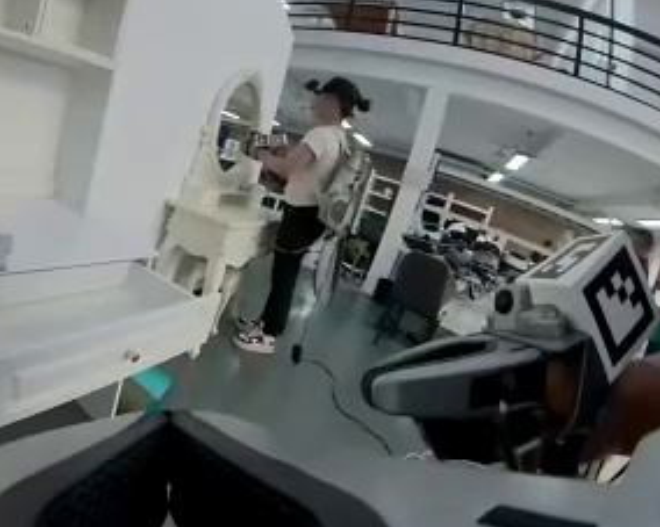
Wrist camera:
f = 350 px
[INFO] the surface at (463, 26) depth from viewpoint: 160 in
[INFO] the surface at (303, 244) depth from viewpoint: 81 in
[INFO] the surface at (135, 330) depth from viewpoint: 23 in
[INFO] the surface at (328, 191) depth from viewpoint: 76 in
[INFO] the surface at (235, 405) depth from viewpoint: 64 in
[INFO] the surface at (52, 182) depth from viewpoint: 39 in
